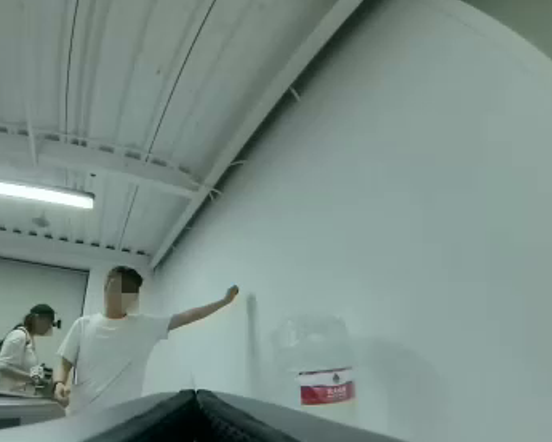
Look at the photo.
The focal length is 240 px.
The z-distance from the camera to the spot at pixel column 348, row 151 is 4 ft.
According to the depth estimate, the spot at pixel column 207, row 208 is 8 ft from the camera.
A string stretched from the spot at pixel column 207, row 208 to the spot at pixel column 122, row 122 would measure 4 ft.
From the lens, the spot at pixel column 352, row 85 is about 4 ft away.
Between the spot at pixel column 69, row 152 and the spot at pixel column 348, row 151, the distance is 6 ft.
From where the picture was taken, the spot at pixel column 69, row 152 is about 5 ft away.
